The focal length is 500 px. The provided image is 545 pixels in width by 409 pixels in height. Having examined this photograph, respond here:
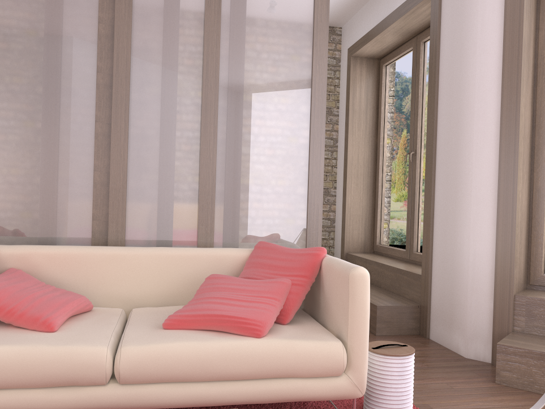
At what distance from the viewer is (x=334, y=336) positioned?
2294mm

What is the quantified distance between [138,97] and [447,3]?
2469mm

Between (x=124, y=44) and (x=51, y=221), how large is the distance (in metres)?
1.16

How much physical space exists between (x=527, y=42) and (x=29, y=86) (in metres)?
3.21

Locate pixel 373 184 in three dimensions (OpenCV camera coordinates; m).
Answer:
(1.19, -0.23, 5.90)

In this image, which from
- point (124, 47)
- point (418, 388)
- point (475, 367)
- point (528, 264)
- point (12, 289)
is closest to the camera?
point (12, 289)

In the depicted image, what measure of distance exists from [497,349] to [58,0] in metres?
3.35

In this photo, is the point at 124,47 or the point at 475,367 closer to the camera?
the point at 124,47

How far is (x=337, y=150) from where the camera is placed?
6.26 meters

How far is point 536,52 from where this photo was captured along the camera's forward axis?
3576 mm

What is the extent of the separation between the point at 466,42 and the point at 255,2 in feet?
5.12

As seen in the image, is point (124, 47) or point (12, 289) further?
point (124, 47)

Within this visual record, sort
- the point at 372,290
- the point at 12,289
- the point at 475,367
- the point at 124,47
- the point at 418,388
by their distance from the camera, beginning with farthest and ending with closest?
the point at 372,290, the point at 475,367, the point at 124,47, the point at 418,388, the point at 12,289

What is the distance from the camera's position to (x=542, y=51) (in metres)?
3.53

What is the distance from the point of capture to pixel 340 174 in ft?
20.1

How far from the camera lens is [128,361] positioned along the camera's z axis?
2003 mm

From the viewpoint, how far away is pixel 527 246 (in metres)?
3.57

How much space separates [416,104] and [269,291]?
323cm

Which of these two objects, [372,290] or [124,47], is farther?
[372,290]

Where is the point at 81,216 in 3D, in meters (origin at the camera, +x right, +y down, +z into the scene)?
(-1.16, 0.07, 3.06)

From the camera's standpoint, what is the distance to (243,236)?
10.4 ft

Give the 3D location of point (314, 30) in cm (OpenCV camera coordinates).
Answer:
(27, -112, 324)

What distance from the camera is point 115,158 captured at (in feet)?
9.98
